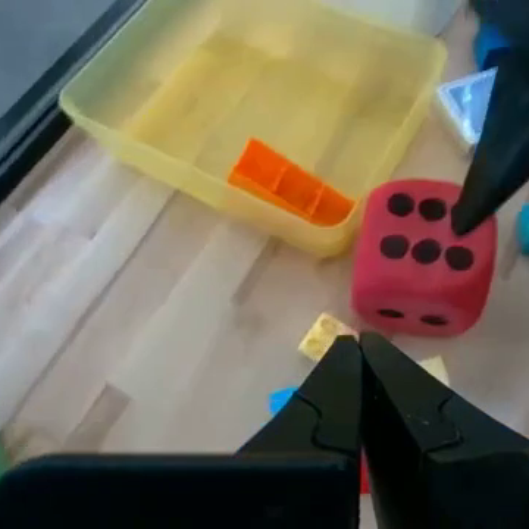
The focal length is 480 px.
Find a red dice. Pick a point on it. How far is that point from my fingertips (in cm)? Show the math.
Where the fingertips would meet: at (358, 352), depth ≈ 11.0 cm
Red dice: at (422, 269), depth ≈ 27.4 cm
Ahead = object depth − fingertip depth = 27.4 − 11.0 = 16.4 cm
Right of the fingertips ≈ 5.2 cm
Down from the fingertips ≈ -1.9 cm
Total distance = √(ahead² + right² + down²) = √(16.4² + 5.2² + (-1.9)²) = 17.3 cm
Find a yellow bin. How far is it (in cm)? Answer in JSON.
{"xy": [219, 72], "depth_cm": 45.2}
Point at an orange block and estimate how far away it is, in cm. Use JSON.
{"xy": [266, 175], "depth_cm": 34.5}
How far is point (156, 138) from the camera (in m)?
0.426
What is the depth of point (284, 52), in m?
0.453
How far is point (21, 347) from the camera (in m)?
0.357
